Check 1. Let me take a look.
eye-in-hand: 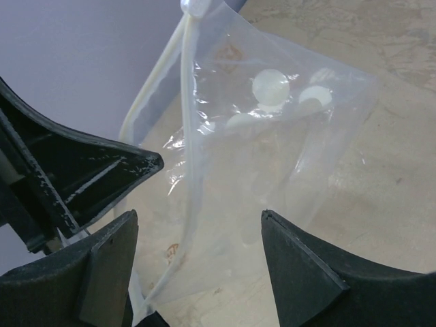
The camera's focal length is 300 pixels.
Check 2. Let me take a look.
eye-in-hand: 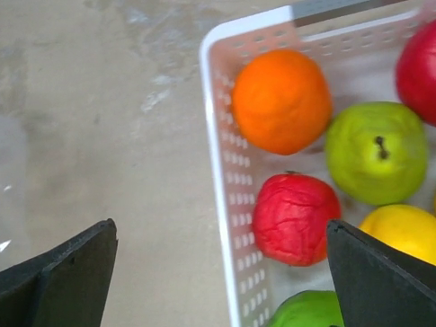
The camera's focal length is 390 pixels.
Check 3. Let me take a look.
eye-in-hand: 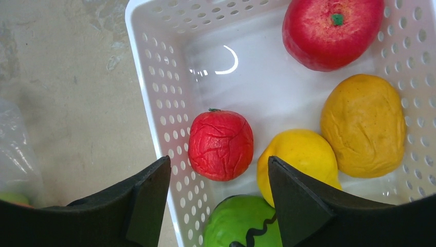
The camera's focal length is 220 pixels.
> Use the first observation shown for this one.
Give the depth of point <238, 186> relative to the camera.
The camera is 514 millimeters from point <238, 186>.
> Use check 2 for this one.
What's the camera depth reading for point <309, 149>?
It's 318 millimeters away.
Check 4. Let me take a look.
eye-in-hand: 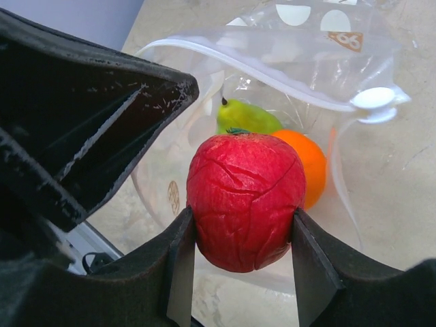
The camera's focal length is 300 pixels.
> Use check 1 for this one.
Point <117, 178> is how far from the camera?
Roughly 203 millimeters from the viewpoint.
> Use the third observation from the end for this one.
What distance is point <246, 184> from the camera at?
Its depth is about 300 millimeters.
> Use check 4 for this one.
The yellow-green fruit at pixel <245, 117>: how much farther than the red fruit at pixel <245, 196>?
The yellow-green fruit at pixel <245, 117> is 148 millimeters farther back.
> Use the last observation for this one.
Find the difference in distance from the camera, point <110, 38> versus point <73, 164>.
405 millimeters, approximately.
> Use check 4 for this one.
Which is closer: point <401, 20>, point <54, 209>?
Closer: point <54, 209>
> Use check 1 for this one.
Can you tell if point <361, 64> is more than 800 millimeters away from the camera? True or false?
false
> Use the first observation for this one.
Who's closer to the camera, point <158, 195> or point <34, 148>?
It looks like point <34, 148> is nearer.
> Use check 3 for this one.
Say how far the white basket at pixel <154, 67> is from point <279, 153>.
~133 millimeters
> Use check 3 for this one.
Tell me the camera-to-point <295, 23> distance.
169 millimeters.
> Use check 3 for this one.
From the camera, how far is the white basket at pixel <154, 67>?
I'd estimate 199 millimeters.
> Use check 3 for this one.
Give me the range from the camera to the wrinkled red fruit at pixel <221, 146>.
About 190 millimeters from the camera.
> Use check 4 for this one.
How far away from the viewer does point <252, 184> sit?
Close to 123 millimeters.
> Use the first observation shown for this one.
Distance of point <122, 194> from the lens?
I'd estimate 205 millimeters.
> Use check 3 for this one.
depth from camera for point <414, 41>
About 152 millimeters.
